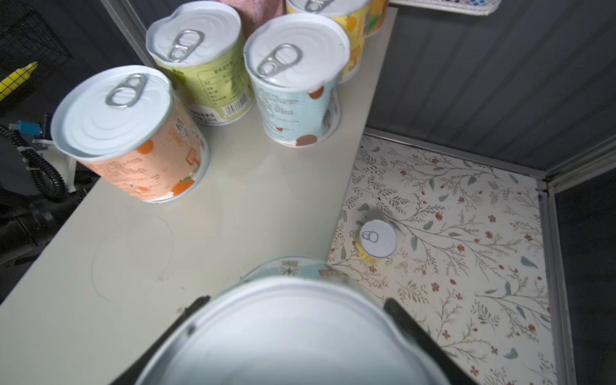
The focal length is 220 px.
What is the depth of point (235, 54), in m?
0.168
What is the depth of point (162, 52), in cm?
16.3
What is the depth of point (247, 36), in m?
0.215
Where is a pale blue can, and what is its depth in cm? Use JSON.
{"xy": [289, 333], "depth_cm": 6.1}
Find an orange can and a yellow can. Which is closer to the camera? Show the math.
Orange can: at (133, 133), depth ≈ 13.2 cm
Yellow can: at (378, 238), depth ≈ 44.1 cm
Depths: 13.2 < 44.1
Closer: orange can
